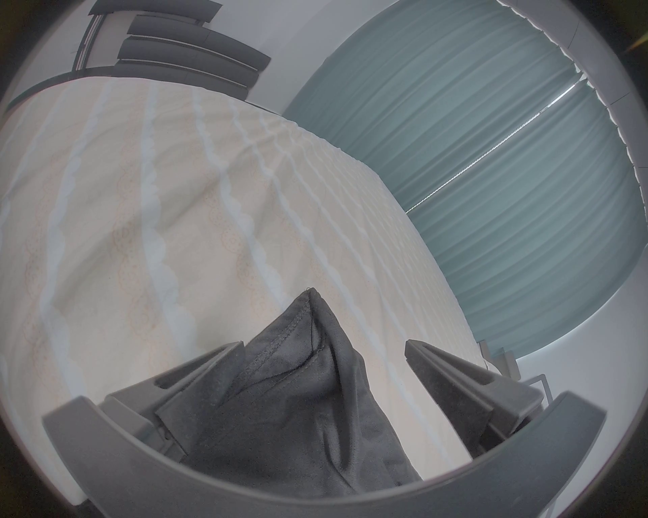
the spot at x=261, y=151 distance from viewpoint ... 22.9 centimetres
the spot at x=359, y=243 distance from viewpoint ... 28.9 centimetres
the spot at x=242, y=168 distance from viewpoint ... 18.0 centimetres
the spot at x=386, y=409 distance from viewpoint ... 14.5 centimetres
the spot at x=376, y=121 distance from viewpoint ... 115.0 centimetres
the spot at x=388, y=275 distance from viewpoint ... 31.3 centimetres
